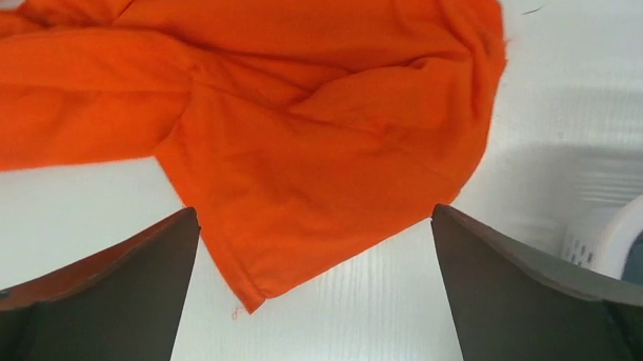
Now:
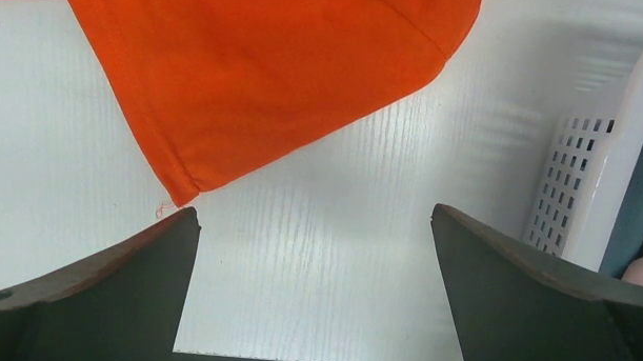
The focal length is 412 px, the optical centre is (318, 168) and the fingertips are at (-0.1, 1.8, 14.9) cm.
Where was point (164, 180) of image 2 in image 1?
[237, 292]
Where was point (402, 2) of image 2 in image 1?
[418, 150]
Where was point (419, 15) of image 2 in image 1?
[433, 159]
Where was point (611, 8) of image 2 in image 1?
[608, 130]
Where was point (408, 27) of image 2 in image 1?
[425, 168]
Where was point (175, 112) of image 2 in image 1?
[243, 239]
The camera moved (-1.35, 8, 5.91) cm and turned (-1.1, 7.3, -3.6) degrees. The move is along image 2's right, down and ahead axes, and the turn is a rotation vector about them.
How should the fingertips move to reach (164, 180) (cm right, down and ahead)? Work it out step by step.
Match in image 1: (237, 292)
Lens distortion: small
With the camera's turn undone = (237, 292) rotated by (1.1, -7.3, 3.6) degrees = (174, 280)
Shift in y = 280 − 180 = 100 px
Pixels from centre = 280 − 168 = 112 px
Depth = (focal length × move down − pixels from centre × move ahead) ÷ shift = (412 × 8 − 112 × 5.91) ÷ 100 = (3296 − 661.92) ÷ 100 = 2634.08 ÷ 100 = 26.3 cm
Right of the camera = (x − centre x) × depth ÷ focal length = (164 − 318) × 26.3 ÷ 412 = -9.8 cm
Down from the camera = (y − centre y) × depth ÷ focal length = (180 − 168) × 26.3 ÷ 412 = 0.8 cm
From the fingertips = (right, down, depth) − fingertips = (-9.8, 0.8, 26.3) − (-0.1, 1.8, 14.9) = (-9.7, -1.0, 11.4) cm
Would the fingertips close on that exact spot? no
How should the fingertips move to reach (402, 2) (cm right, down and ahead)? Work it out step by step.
Match in image 1: (418, 150)
Lens distortion: small
With the camera's turn undone = (418, 150) rotated by (1.1, -7.3, 3.6) degrees = (365, 147)
Shift in y = 147 − 2 = 145 px
Pixels from centre = 147 − 168 = -21 px
Depth = (focal length × move down − pixels from centre × move ahead) ÷ shift = (412 × 8 − (-21) × 5.91) ÷ 145 = (3296 − (-124.11)) ÷ 145 = 3420.11 ÷ 145 = 23.6 cm
Right of the camera = (x − centre x) × depth ÷ focal length = (402 − 318) × 23.6 ÷ 412 = 4.8 cm
Down from the camera = (y − centre y) × depth ÷ focal length = (2 − 168) × 23.6 ÷ 412 = -9.5 cm
From the fingertips = (right, down, depth) − fingertips = (4.8, -9.5, 23.6) − (-0.1, 1.8, 14.9) = (4.9, -11.3, 8.7) cm
Would the fingertips close on that exact spot? no
